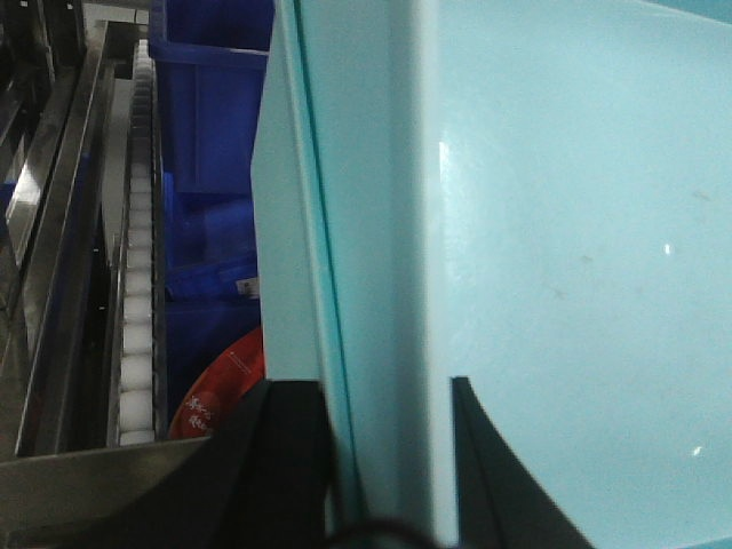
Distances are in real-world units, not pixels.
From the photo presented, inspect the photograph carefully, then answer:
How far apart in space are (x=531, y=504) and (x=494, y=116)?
15.4 centimetres

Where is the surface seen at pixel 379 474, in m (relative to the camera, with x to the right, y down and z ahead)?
(0.004, 0.037, 0.095)

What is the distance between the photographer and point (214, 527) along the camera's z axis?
0.216 feet

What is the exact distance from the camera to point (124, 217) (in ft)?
1.974

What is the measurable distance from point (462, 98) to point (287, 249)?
87 mm

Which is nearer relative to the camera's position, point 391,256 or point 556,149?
point 391,256

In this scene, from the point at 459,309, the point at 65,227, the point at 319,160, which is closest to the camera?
the point at 319,160

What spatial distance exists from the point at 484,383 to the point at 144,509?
0.133m

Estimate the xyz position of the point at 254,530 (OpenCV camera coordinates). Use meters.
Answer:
(-0.013, 0.036, 0.073)

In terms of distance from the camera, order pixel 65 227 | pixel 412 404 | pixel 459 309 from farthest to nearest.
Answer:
1. pixel 65 227
2. pixel 459 309
3. pixel 412 404

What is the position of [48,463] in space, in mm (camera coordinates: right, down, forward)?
(-189, 133, 354)

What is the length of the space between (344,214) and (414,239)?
3.2 centimetres

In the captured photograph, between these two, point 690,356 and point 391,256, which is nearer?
point 391,256

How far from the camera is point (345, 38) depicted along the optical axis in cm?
11.3

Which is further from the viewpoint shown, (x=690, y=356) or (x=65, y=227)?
(x=65, y=227)

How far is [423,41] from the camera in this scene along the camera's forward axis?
3.26 inches

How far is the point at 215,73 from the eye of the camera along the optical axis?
571 mm

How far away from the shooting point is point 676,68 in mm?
245

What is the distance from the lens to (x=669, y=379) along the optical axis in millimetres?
225

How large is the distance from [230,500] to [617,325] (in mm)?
186

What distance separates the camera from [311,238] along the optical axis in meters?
0.123

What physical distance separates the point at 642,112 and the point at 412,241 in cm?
19.7

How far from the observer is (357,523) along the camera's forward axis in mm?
103
